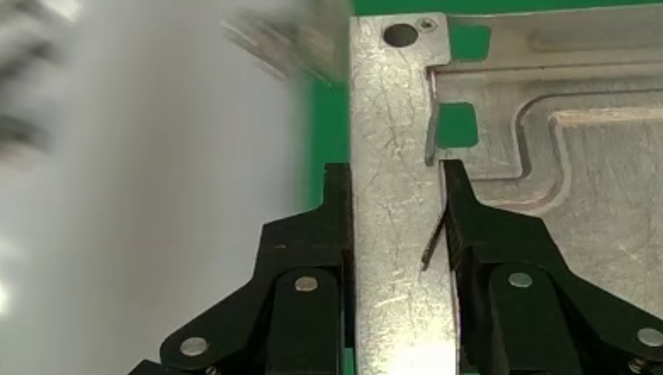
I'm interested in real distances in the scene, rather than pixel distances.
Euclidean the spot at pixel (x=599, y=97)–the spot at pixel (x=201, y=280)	21 centimetres
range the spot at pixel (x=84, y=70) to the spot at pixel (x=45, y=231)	10 centimetres
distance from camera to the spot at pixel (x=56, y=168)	41 centimetres
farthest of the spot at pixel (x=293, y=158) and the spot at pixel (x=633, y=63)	The spot at pixel (x=293, y=158)
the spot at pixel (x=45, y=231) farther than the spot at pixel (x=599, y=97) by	19 centimetres
